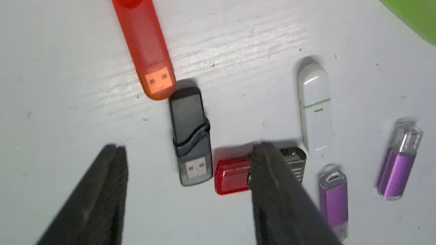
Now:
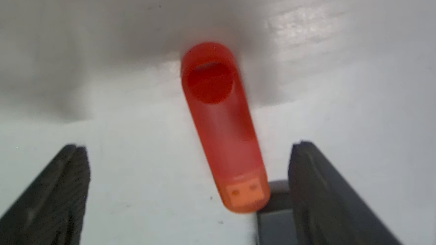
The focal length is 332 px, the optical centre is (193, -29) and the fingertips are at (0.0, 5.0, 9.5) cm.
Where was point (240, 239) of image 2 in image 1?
[162, 132]
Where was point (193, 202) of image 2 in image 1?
[124, 99]
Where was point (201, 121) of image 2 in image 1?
[126, 23]
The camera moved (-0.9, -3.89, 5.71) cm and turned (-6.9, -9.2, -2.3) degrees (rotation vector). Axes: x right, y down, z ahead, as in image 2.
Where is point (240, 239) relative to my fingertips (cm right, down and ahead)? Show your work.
In image 1: (162, 132)
Lens distortion: small
With the camera's turn undone = (162, 132) rotated by (6.9, 9.2, 2.3) degrees = (210, 84)
Shift in y = 84 - 239 = -155 px
Pixels from centre = 84 - (-29) = 113 px
Depth = (focal length * move down - pixels from centre * move ahead) / shift = (332 * (-3.89) - 113 * 5.71) / (-155) = (-1291.48 - 645.23) / (-155) = -1936.71 / (-155) = 12.5 cm
Right of the camera ≈ 1.8 cm
Down from the camera ≈ 9.5 cm
From the fingertips = (right, down, depth) - fingertips = (1.8, 9.5, 12.5) - (0.0, 5.0, 9.5) = (1.8, 4.5, 3.0) cm
Between the fingers? no
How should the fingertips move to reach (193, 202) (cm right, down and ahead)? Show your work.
In image 1: (124, 99)
Lens distortion: small
With the camera's turn undone = (124, 99) rotated by (6.9, 9.2, 2.3) degrees = (176, 51)
Shift in y = 51 - 202 = -151 px
Pixels from centre = 51 - (-29) = 80 px
Depth = (focal length * move down - pixels from centre * move ahead) / shift = (332 * (-3.89) - 80 * 5.71) / (-151) = (-1291.48 - 456.8) / (-151) = -1748.28 / (-151) = 11.6 cm
Right of the camera ≈ 0.0 cm
Down from the camera ≈ 7.6 cm
From the fingertips = (right, down, depth) - fingertips = (0.0, 7.6, 11.6) - (0.0, 5.0, 9.5) = (0.0, 2.6, 2.1) cm
Between the fingers? no
